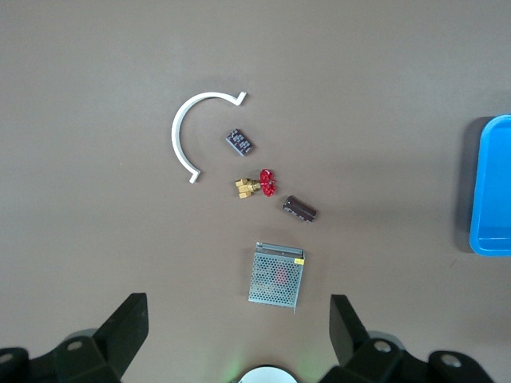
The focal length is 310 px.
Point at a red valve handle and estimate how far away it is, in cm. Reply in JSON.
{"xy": [267, 181], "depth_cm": 57.3}
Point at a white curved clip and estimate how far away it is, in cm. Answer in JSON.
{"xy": [210, 95], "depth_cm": 57.4}
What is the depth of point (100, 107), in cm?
60.7
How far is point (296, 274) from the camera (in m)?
0.620
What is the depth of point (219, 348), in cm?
71.0
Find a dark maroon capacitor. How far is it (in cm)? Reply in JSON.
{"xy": [293, 205], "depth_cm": 60.2}
